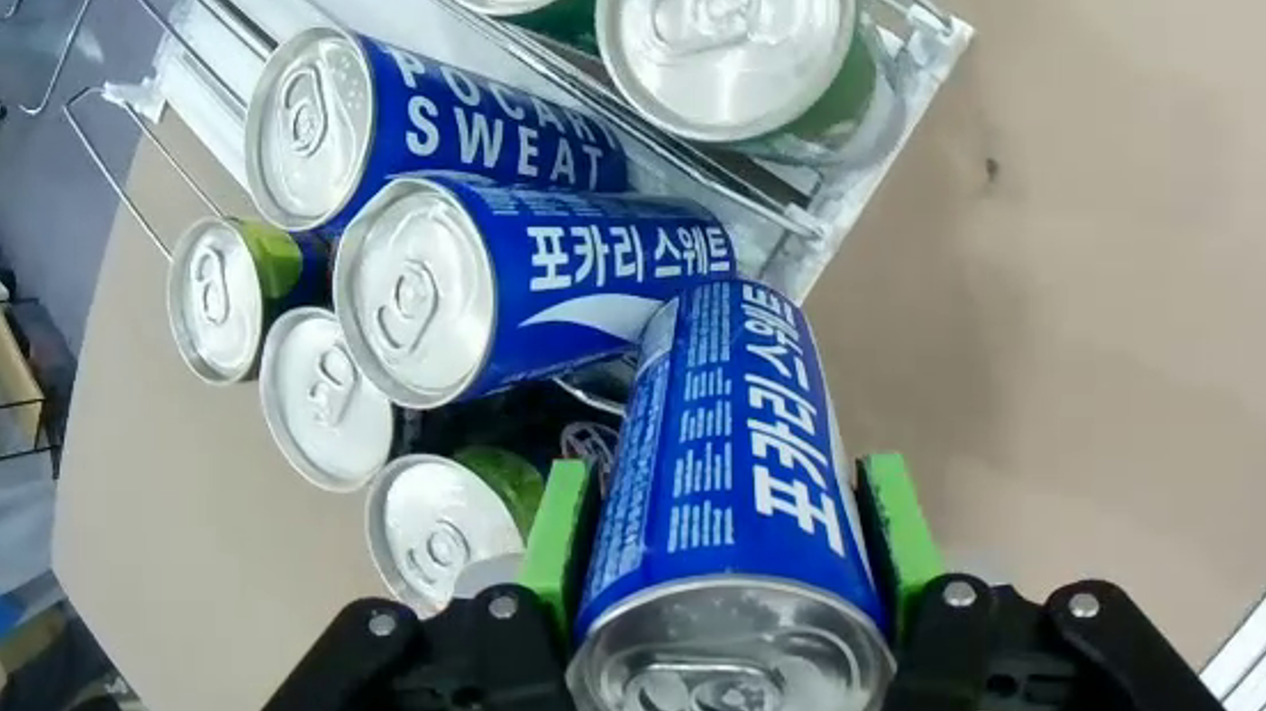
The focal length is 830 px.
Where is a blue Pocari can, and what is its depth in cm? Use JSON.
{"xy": [732, 647], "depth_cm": 10.4}
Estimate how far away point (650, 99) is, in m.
0.162
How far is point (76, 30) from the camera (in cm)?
171.7
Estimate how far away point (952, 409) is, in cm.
28.7
